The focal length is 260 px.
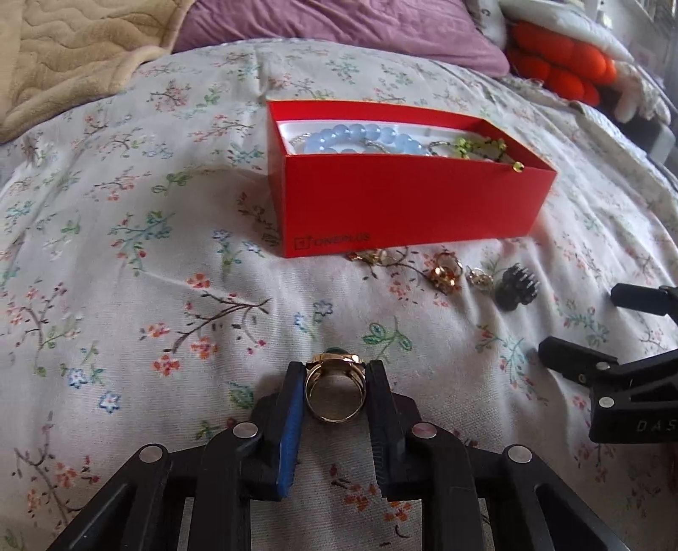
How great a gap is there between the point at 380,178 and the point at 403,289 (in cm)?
5.7

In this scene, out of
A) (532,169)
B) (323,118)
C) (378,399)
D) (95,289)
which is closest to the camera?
(378,399)

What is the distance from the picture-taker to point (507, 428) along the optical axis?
107 mm

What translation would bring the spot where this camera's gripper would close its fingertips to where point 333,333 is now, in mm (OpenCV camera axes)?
(-3, -13, 6)

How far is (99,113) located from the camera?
0.871 ft

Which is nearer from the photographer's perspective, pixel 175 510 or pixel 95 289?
pixel 175 510

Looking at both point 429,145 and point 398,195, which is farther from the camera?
point 429,145

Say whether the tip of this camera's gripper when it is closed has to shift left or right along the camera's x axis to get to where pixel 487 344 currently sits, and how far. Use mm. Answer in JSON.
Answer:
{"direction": "right", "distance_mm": 73}

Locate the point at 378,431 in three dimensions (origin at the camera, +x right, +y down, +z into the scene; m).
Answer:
(0.011, 0.042, 0.082)

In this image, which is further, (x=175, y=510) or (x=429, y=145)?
(x=429, y=145)

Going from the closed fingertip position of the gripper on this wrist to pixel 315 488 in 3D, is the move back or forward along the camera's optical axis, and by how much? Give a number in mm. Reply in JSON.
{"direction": "back", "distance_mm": 41}

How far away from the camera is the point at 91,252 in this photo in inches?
5.52

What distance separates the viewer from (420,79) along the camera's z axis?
380 millimetres

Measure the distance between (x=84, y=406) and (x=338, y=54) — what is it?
49.9 cm

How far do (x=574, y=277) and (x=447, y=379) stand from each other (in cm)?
14.1

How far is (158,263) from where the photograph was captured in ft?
0.457

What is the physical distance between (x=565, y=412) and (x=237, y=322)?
0.162 m

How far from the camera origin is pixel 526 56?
0.619 meters

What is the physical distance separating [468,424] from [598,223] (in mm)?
282

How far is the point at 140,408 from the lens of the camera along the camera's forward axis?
3.78 inches

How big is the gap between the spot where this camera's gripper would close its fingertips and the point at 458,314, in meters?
0.067

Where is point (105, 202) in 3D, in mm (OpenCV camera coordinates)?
(-164, -58, 167)

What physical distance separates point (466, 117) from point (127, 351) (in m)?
0.278

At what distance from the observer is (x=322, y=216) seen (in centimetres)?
14.6

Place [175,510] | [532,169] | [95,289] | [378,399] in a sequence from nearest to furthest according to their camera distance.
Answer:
[175,510] < [378,399] < [95,289] < [532,169]

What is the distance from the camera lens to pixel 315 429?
0.106m

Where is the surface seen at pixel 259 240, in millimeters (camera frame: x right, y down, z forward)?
(-42, -23, 159)
